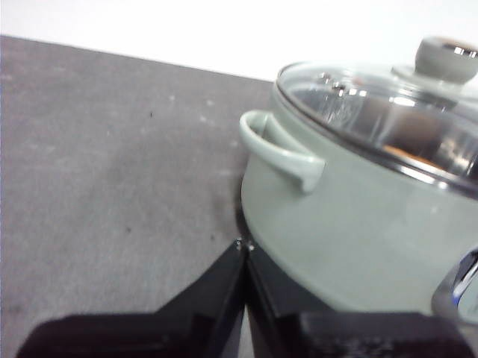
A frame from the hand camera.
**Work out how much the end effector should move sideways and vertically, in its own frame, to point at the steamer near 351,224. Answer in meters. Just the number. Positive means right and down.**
[0.066, 0.028]

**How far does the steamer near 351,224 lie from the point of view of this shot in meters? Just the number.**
0.209

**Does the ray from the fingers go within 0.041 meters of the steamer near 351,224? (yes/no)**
No

